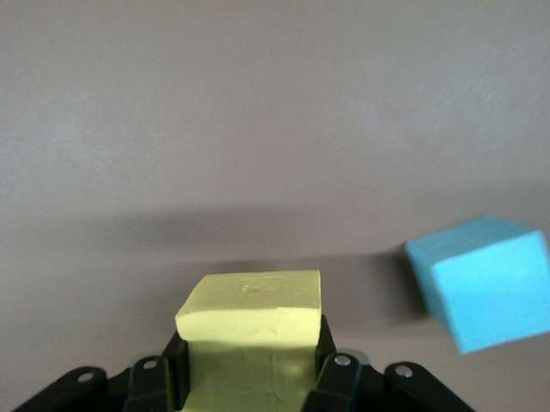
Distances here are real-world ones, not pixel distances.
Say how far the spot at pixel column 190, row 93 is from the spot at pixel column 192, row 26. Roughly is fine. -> approx. 5 centimeters
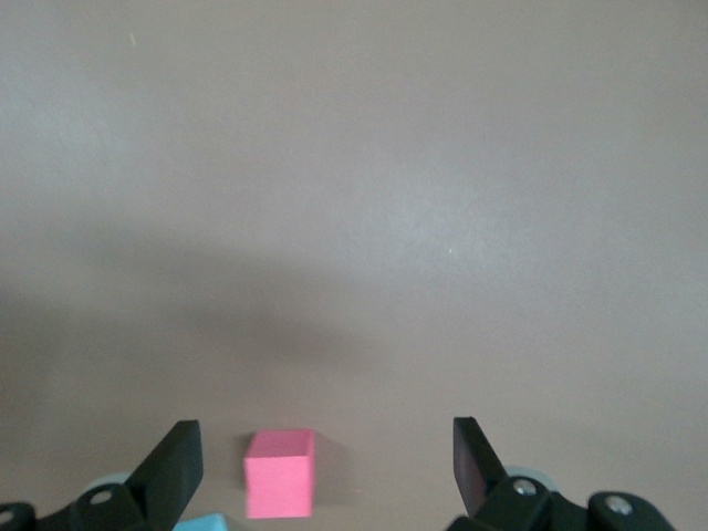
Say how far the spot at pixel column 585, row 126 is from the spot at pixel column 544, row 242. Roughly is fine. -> approx. 13 centimeters
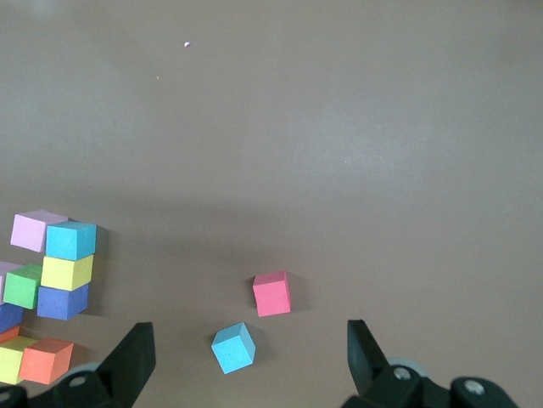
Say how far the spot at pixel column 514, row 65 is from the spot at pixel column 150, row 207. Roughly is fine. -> approx. 72 centimeters
